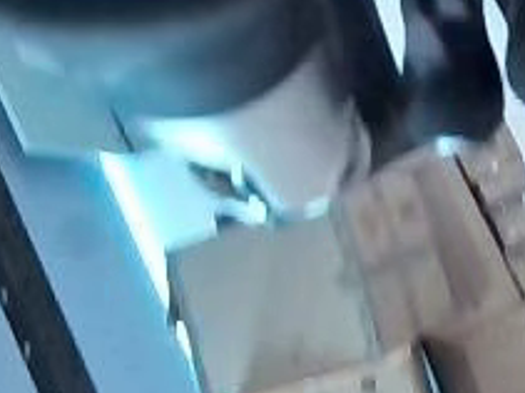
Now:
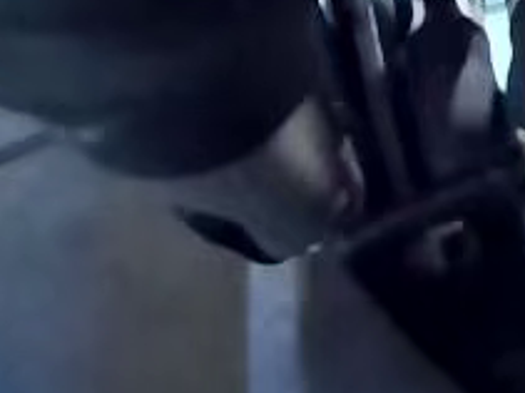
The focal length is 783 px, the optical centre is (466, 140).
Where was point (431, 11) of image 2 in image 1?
moved
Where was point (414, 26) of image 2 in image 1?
moved
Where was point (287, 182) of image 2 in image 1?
on the gripper
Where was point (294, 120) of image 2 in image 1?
on the gripper
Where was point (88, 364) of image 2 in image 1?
out of view
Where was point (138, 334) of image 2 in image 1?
out of view
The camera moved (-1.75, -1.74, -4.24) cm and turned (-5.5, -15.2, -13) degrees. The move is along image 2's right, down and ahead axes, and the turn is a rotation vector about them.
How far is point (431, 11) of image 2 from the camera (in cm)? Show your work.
Same point in image 1: it moved, so can't triangulate
Estimated depth ~ 12.8 cm
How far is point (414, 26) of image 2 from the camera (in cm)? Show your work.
Same point in image 1: it moved, so can't triangulate
Estimated depth ~ 12.8 cm
